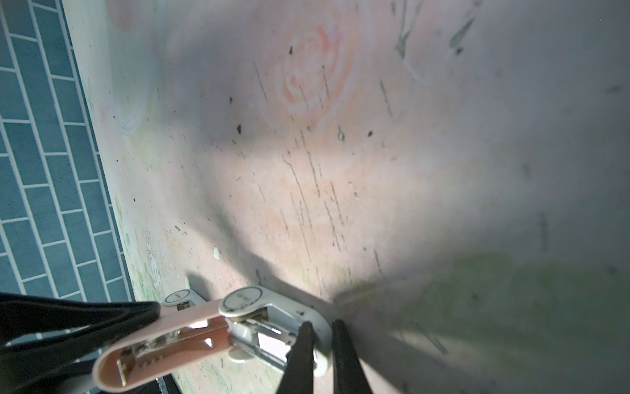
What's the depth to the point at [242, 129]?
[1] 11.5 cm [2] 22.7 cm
[1] 11.5 cm

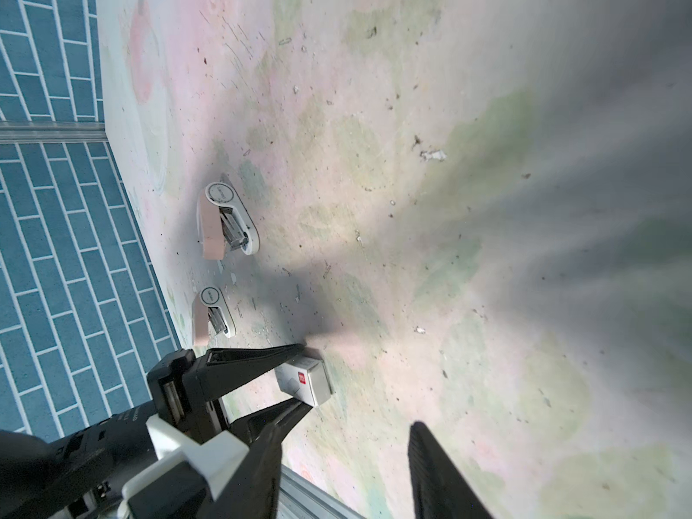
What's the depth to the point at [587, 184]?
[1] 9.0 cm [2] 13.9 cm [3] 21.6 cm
[1] 9.0 cm

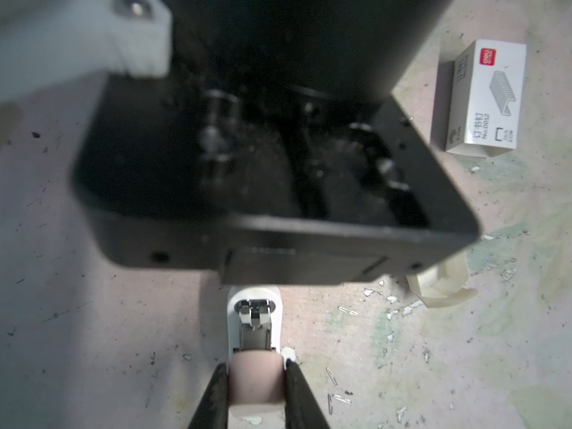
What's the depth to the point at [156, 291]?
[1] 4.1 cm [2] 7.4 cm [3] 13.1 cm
[3] 13.1 cm

